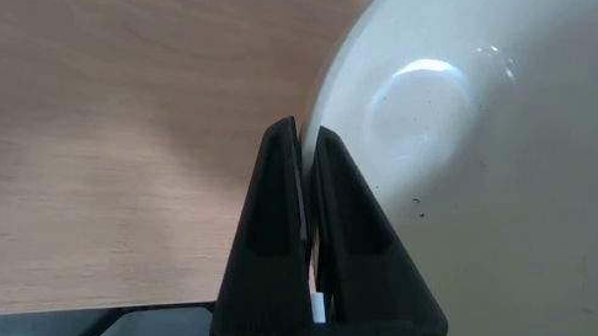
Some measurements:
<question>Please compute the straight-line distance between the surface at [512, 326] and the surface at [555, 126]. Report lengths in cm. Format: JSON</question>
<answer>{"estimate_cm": 7.8}</answer>
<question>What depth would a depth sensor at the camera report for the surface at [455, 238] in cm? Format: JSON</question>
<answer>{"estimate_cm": 16.9}</answer>
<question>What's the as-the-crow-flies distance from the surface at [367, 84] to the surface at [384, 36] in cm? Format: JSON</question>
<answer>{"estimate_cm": 1.8}</answer>
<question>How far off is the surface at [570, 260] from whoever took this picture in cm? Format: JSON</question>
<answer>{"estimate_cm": 15.8}</answer>
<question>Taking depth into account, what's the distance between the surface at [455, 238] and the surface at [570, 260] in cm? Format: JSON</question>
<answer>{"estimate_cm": 4.0}</answer>
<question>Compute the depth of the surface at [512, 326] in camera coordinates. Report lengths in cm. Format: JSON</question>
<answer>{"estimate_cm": 15.3}</answer>
